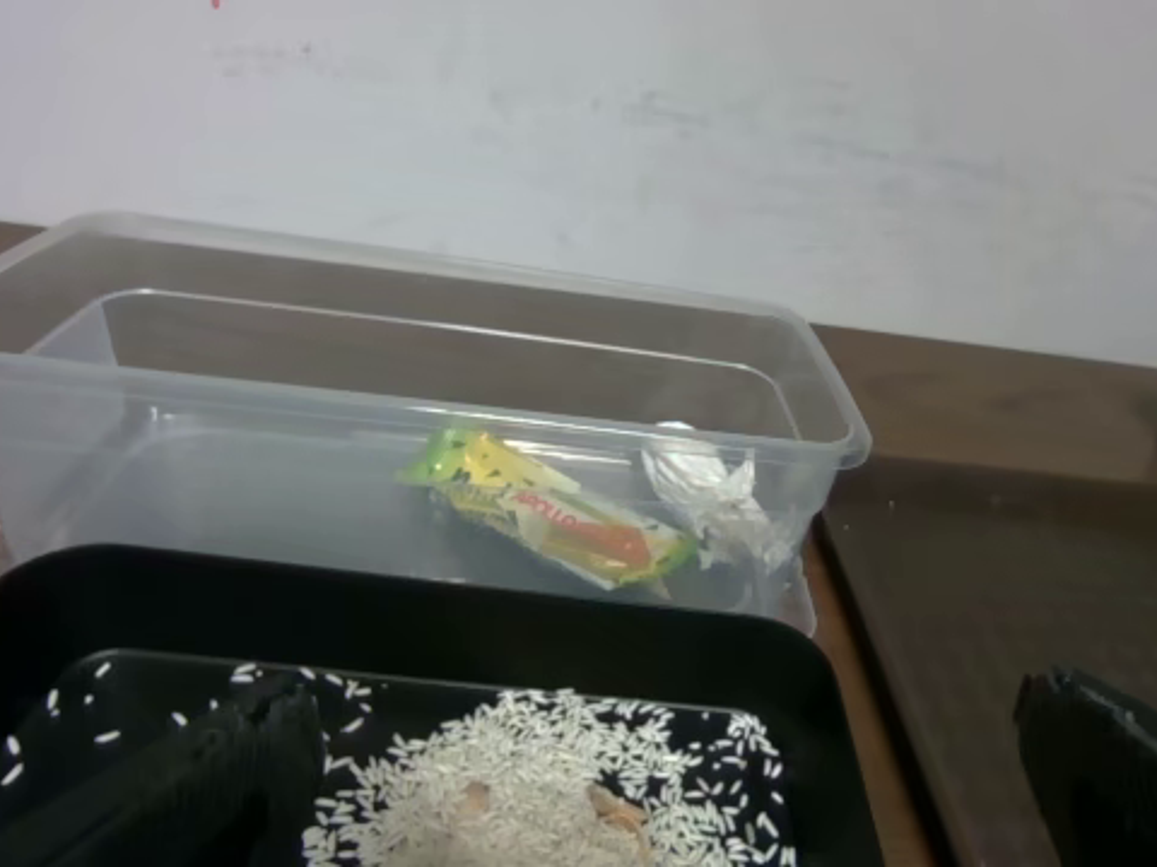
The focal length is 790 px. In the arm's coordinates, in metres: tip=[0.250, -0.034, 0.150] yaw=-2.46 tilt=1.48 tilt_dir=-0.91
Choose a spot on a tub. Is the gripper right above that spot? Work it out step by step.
Tub: pixel (32, 362)
Where the gripper would land: below the picture
Offset right in the picture: about -0.177 m
Offset up in the picture: about 0.139 m
Picture right, in the arm's axes = (cos(yaw), sin(yaw)) = (cos(-2.46), sin(-2.46)) = (-0.777, -0.630)
Picture up, in the arm's axes = (-sin(yaw), cos(yaw)) = (0.630, -0.777)
Move = offset right * picture right + offset up * picture up = -0.177 * (-0.777, -0.630) + 0.139 * (0.630, -0.777) = (0.225, 0.004) m
Goal = tip + move = (0.250, -0.034) + (0.225, 0.004) = (0.475, -0.030) m
Length of the move = sqrt(0.225^2 + 0.004^2) = 0.225 m
Lined up (within 0.02 m)? 0.225 >= 0.02, so no
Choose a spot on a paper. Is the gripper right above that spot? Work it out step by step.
Paper: pixel (702, 490)
Where the gripper would land: below the picture
Offset right in the picture: about 0.031 m
Offset up in the picture: about 0.162 m
Picture right, in the arm's axes = (cos(yaw), sin(yaw)) = (cos(-2.46), sin(-2.46)) = (-0.777, -0.630)
Picture up, in the arm's axes = (-sin(yaw), cos(yaw)) = (0.630, -0.777)
Move = offset right * picture right + offset up * picture up = 0.031 * (-0.777, -0.630) + 0.162 * (0.630, -0.777) = (0.078, -0.145) m
Goal = tip + move = (0.250, -0.034) + (0.078, -0.145) = (0.328, -0.179) m
Length of the move = sqrt(0.078^2 + (-0.145)^2) = 0.165 m
Lined up (within 0.02 m)? 0.165 >= 0.02, so no
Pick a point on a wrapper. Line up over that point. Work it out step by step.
Wrapper: pixel (550, 504)
Where the gripper would land: below the picture
Offset right in the picture: about -0.021 m
Offset up in the picture: about 0.158 m
Picture right, in the arm's axes = (cos(yaw), sin(yaw)) = (cos(-2.46), sin(-2.46)) = (-0.777, -0.630)
Picture up, in the arm's axes = (-sin(yaw), cos(yaw)) = (0.630, -0.777)
Move = offset right * picture right + offset up * picture up = -0.021 * (-0.777, -0.630) + 0.158 * (0.630, -0.777) = (0.116, -0.110) m
Goal = tip + move = (0.250, -0.034) + (0.116, -0.110) = (0.366, -0.144) m
Length of the move = sqrt(0.116^2 + (-0.110)^2) = 0.160 m
Lined up to begin with (within 0.02 m)? 0.160 >= 0.02, so no
